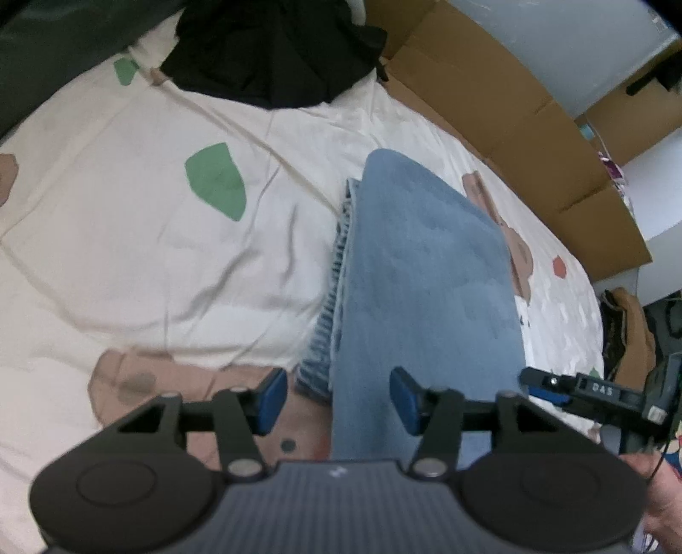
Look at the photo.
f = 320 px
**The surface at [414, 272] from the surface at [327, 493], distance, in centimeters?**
20.3 centimeters

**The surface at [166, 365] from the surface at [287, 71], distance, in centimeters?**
31.2 centimeters

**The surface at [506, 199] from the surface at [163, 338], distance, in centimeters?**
55.7 centimeters

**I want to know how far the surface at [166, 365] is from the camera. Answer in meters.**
0.174 meters

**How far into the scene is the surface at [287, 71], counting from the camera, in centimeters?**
27.8 centimeters

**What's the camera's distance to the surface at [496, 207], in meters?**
0.447 meters

